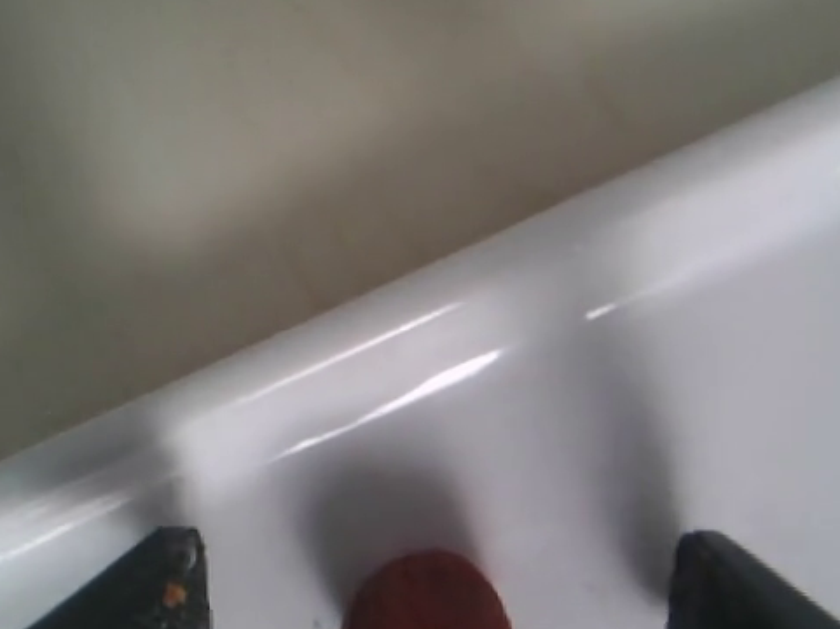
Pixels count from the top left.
Tell me whether the white tray @ (743, 343) is left or right of the end effector. Answer in a sentence. Aligning the TCP with the white tray @ (743, 343) requires a shift to the right.
camera to the white tray @ (743, 343) distance pls
Answer in a sentence. The distance from the camera to the white tray @ (743, 343) is 12.8 cm.
Looking at this wrist-camera photo, should the end effector go up or down to be pointed right at the white tray @ (743, 343)? Answer in a sentence. In the camera picture, the jaws need to travel toward the white tray @ (743, 343) by going up.
